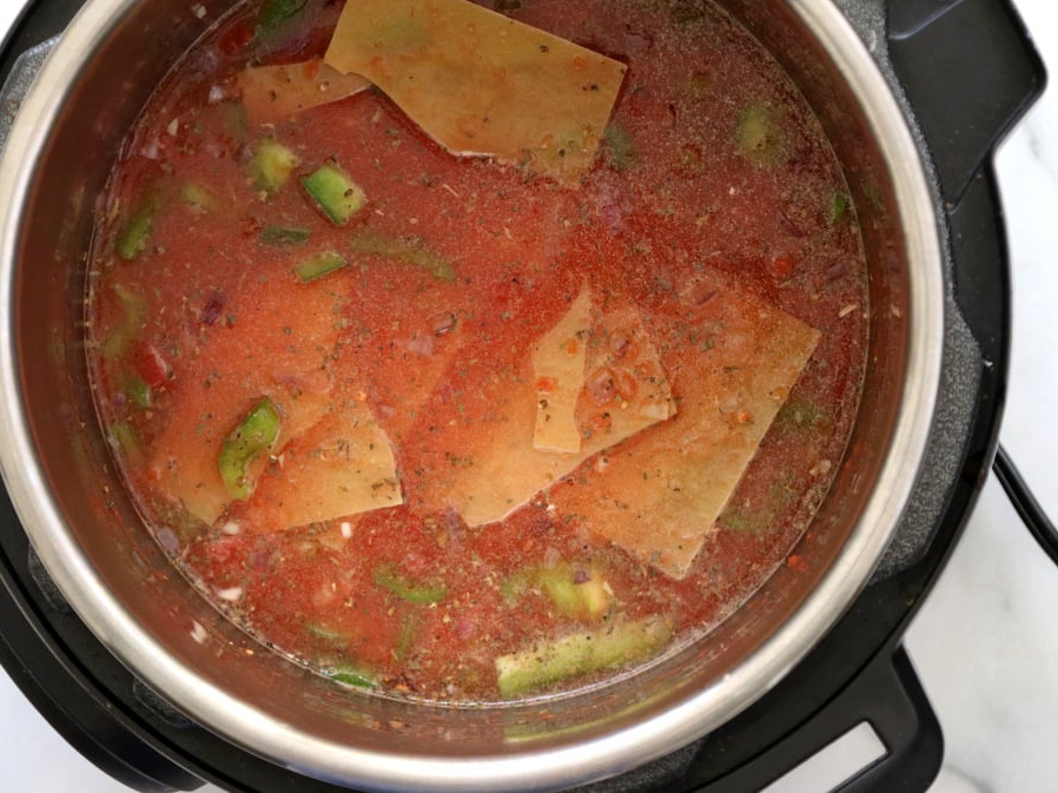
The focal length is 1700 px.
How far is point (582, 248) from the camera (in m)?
0.471
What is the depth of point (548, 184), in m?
0.472
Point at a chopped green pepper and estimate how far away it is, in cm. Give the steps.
Position in the image: (579, 654)
Edge pixels: (498, 678), (670, 628)
Size in the image = √((670 − 498)² + (678 − 628)²) = 179 px
Physical size ≈ 5.0 cm
Distance from the camera = focal length × physical size / size in the image = 1700 × 5.0 / 179 = 47.5 cm
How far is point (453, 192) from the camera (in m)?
0.473
